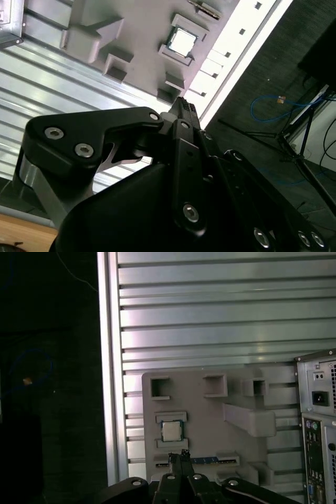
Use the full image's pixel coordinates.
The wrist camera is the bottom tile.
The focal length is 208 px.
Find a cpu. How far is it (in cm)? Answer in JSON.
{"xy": [171, 431], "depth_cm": 35.6}
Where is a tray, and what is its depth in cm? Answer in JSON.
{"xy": [210, 415], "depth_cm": 37.2}
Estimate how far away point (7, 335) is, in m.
1.031
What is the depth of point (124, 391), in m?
0.378
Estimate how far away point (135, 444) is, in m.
0.375
